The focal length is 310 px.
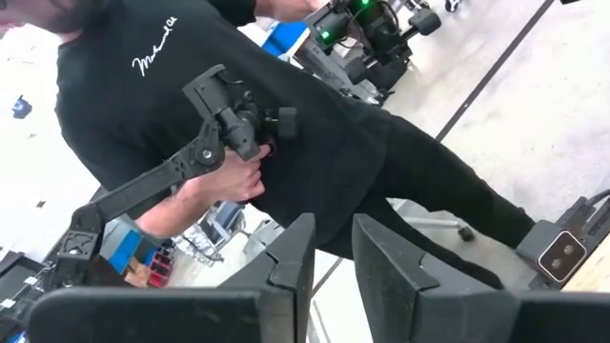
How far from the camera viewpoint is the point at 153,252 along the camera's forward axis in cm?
475.1

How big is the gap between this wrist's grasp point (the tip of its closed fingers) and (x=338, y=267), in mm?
1963

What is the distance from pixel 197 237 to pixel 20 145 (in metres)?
2.897

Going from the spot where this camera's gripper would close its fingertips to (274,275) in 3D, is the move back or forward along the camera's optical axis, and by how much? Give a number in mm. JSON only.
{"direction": "back", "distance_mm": 46}

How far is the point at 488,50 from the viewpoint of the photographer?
2.218 m

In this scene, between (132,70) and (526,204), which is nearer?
(132,70)

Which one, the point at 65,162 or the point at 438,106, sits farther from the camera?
the point at 65,162

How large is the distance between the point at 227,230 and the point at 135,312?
9.130 feet

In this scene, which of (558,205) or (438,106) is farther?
(438,106)

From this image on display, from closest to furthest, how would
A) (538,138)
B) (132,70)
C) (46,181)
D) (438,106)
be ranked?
(132,70) < (538,138) < (438,106) < (46,181)

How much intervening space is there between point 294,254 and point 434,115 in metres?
2.436

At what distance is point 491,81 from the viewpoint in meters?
1.989

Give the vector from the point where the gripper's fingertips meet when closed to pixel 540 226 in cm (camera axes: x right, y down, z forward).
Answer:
(22.9, 3.6, 20.1)

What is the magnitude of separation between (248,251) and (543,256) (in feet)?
9.479

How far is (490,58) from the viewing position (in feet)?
7.039

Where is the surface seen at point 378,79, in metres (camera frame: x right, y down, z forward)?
(0.704, -0.884, 2.918)

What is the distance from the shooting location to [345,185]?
619 millimetres

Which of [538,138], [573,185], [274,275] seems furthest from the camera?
[538,138]

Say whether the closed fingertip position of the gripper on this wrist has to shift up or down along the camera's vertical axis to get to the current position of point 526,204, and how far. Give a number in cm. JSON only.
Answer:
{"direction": "down", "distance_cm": 11.8}

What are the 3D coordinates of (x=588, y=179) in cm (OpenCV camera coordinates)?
(111.3, 2.6, 119.8)

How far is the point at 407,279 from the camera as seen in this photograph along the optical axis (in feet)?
0.205

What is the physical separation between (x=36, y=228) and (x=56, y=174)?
0.822 m

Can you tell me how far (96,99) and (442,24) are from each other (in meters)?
3.399

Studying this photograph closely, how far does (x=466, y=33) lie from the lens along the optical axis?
102.24 inches

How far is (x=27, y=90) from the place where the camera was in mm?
3447

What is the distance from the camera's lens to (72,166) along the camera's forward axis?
4.127 metres

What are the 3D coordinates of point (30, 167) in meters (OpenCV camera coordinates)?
(-3.465, -0.073, 3.874)
